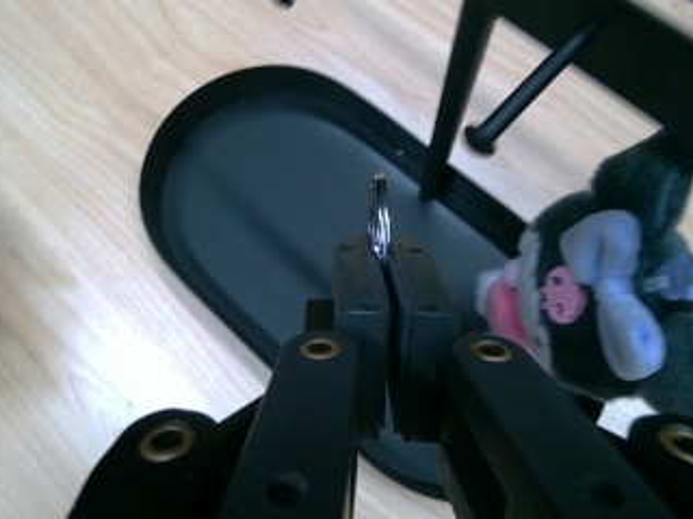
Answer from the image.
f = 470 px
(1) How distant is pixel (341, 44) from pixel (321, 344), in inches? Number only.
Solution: 12.0
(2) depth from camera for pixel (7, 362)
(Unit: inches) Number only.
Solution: 11.3
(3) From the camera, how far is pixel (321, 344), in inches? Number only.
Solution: 3.0
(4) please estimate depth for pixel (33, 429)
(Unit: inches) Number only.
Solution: 10.9
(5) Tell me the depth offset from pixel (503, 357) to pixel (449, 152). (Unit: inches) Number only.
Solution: 6.5
